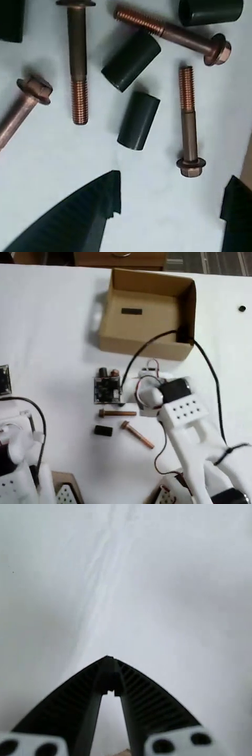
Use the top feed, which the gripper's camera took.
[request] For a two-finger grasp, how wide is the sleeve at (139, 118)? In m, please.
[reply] 0.017 m
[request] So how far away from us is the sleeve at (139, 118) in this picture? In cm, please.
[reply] 17.7 cm
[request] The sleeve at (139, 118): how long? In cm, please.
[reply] 3.5 cm
